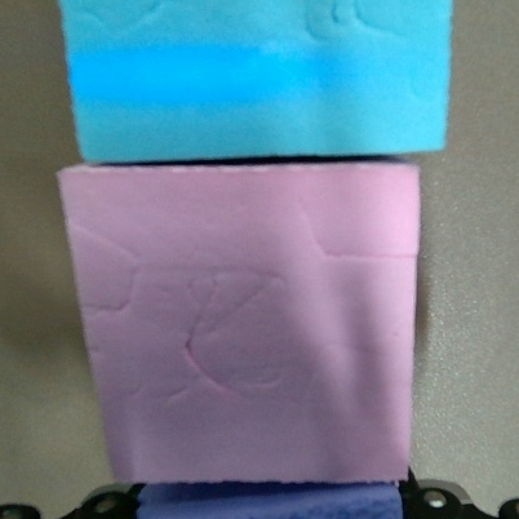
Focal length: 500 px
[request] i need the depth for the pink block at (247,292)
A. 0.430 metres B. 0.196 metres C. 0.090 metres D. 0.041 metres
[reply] C. 0.090 metres
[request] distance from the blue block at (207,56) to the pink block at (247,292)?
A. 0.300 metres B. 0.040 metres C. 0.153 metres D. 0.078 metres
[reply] B. 0.040 metres
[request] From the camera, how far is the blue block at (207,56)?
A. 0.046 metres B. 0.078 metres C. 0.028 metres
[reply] B. 0.078 metres
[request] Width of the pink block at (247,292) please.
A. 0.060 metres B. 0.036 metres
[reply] A. 0.060 metres
